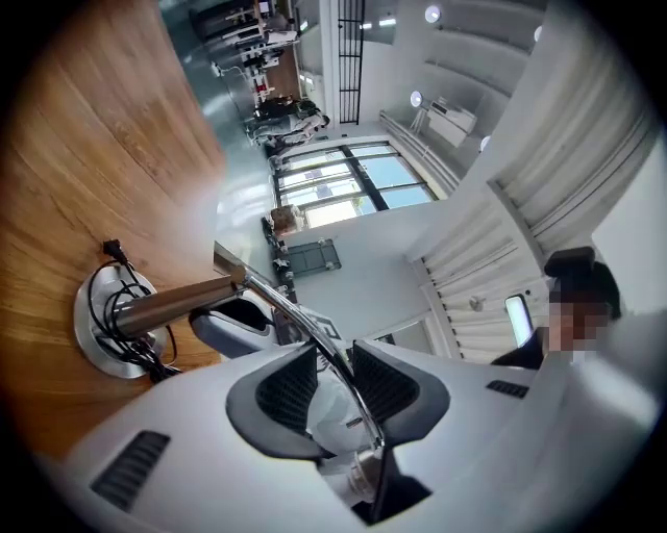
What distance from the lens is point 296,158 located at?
179.33 inches

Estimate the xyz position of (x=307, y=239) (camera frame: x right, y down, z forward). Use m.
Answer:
(-0.482, -0.529, 3.034)

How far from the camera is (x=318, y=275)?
2.789 meters

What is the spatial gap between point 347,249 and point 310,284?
96.7 cm

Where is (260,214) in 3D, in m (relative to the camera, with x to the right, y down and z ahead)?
(-1.244, -0.895, 2.497)

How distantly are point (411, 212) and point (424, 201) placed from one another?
1.180m

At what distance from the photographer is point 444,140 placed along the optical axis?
3473 mm

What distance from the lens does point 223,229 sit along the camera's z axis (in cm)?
127.0

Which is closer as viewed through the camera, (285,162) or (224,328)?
(224,328)

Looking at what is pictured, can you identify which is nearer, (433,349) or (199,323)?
(199,323)

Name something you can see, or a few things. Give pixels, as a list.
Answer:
- thick post (173, 305)

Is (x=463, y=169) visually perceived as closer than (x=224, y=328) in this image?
No

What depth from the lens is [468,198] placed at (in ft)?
4.106

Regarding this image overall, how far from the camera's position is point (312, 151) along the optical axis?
4609mm

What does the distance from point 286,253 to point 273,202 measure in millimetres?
1842

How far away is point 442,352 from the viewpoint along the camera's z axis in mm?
2289

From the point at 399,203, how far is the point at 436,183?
137.1cm

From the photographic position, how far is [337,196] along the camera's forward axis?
12.799 ft
